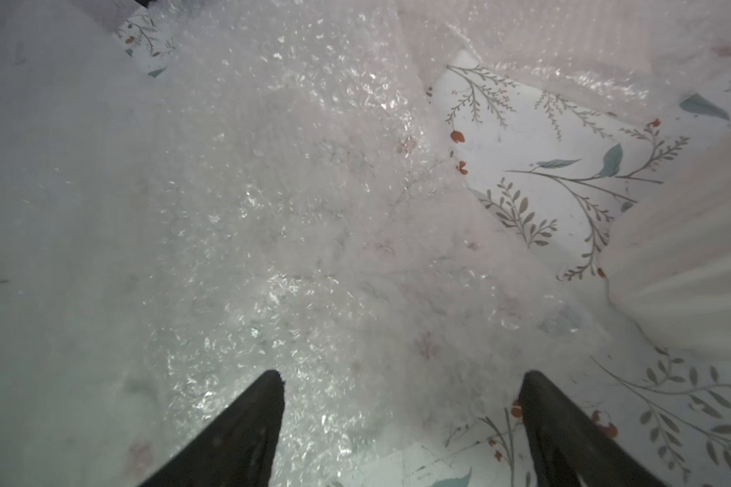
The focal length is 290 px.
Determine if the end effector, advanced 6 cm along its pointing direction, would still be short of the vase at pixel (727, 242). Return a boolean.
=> false
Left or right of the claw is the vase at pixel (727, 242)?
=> right
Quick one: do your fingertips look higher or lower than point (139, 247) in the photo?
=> lower
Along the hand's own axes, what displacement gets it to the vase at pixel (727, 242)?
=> right: 11.5 cm / up: 3.8 cm / forward: 2.7 cm
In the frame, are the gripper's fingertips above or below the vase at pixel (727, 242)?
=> below
